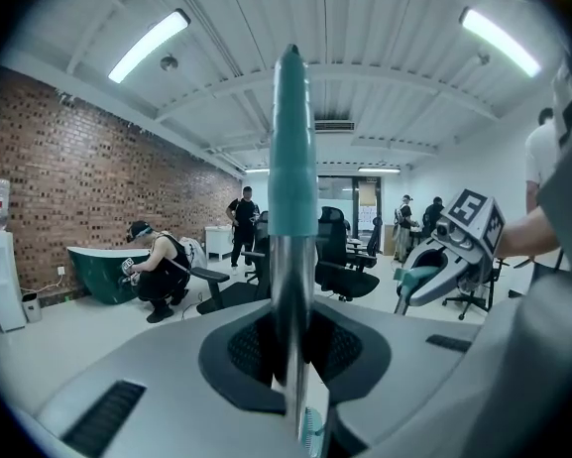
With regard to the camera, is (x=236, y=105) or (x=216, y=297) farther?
(x=236, y=105)

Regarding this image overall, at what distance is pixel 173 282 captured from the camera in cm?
128.3

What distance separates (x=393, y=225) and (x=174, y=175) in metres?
5.684

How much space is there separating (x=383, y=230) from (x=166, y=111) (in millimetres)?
6034

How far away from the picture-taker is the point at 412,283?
0.534 feet

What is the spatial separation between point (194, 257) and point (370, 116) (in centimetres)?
345.5

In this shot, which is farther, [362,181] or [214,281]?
[362,181]

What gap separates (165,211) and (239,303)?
243.5 centimetres

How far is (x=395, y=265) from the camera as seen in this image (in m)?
3.172

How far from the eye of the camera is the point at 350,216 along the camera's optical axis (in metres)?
4.631

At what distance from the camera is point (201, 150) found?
9.610ft

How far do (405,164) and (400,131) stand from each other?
79.11 inches

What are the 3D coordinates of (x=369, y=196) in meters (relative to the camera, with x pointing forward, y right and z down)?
(4.501, 2.753, -1.055)

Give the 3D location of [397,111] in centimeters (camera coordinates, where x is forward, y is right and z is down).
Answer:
(175.5, 187.8, -197.8)

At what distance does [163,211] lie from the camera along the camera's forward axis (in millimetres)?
2224

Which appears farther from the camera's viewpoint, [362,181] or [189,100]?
[362,181]

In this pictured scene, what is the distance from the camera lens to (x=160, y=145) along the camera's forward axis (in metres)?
1.939

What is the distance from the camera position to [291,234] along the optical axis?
6.4 cm

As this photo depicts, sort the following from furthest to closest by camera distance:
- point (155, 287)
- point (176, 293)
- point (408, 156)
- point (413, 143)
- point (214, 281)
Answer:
point (408, 156) > point (413, 143) > point (176, 293) > point (155, 287) > point (214, 281)

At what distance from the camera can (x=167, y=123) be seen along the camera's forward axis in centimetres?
193.6

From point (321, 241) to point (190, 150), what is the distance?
10.413 ft

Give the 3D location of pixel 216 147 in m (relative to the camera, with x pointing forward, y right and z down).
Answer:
(2.909, -1.555, -1.816)

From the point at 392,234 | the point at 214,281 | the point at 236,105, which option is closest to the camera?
the point at 214,281
